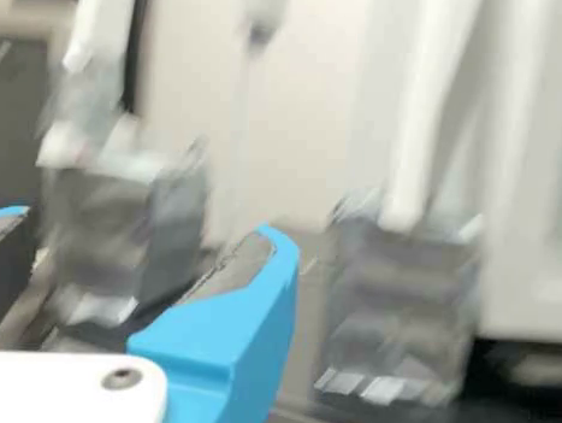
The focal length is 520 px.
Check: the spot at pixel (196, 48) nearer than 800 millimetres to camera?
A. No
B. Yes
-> A.
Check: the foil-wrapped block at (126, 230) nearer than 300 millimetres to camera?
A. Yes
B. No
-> B.
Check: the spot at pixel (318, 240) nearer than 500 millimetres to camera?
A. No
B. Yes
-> A.
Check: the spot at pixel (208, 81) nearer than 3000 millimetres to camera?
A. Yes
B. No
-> A.
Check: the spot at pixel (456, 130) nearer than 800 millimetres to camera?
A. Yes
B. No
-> A.
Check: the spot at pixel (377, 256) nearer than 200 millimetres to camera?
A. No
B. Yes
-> A.
